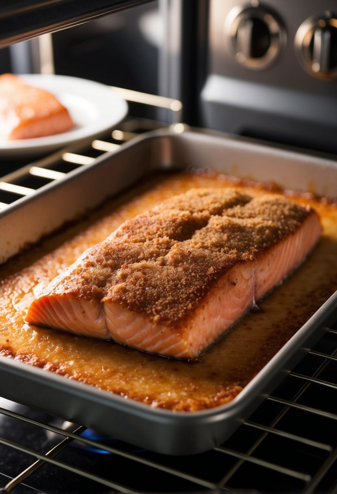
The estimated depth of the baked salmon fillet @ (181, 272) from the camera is 0.642 meters.
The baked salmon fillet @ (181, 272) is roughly 0.090 meters across.
